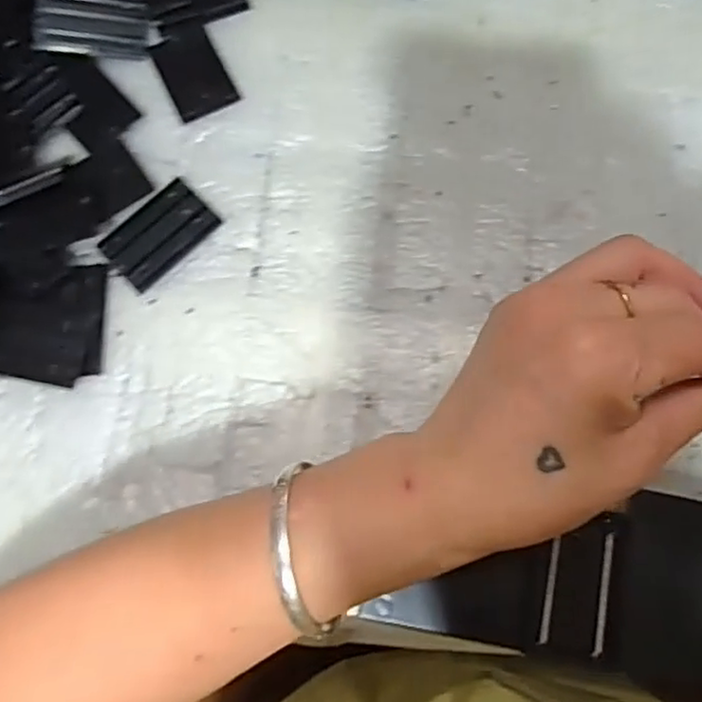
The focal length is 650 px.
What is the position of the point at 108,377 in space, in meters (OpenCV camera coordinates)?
(-0.114, 0.011, 0.320)

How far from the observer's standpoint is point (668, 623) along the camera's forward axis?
0.870 feet

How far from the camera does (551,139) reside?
332 millimetres

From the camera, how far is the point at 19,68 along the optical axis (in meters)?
0.342

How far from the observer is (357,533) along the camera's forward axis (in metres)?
0.211

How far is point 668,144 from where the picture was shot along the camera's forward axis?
1.081ft

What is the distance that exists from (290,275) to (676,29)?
26.3 centimetres

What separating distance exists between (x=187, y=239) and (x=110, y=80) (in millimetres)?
102

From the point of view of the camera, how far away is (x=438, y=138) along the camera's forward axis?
1.105ft

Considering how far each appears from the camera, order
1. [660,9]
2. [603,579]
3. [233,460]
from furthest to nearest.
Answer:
1. [660,9]
2. [233,460]
3. [603,579]

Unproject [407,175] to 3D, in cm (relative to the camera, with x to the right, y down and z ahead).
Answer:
(3.0, -9.4, 33.3)

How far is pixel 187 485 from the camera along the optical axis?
12.13 inches

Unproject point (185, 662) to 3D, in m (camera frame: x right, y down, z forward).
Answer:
(-0.050, 0.094, 0.217)

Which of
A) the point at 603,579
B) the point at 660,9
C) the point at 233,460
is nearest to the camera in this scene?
the point at 603,579

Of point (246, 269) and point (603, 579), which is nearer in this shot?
point (603, 579)

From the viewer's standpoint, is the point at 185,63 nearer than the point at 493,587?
No

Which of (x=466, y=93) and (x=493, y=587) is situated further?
(x=466, y=93)

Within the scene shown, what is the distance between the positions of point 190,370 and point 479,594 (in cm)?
16.5

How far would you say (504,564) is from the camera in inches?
11.36

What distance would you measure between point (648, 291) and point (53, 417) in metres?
0.266

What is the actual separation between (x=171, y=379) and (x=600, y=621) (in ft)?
0.706

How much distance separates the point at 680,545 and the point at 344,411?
6.15 inches

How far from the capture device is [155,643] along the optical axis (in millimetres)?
216
